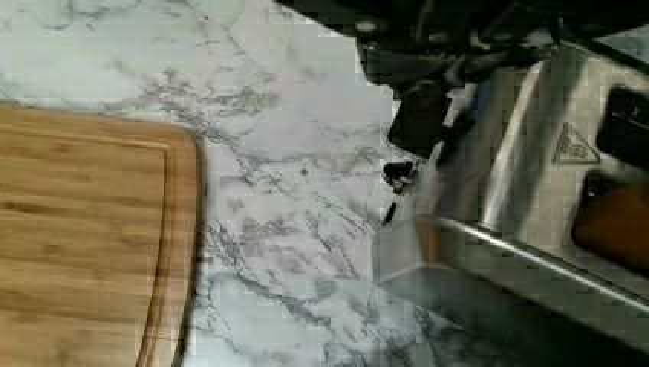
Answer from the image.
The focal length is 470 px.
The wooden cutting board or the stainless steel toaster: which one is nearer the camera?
stainless steel toaster
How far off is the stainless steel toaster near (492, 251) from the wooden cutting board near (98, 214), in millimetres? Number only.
298
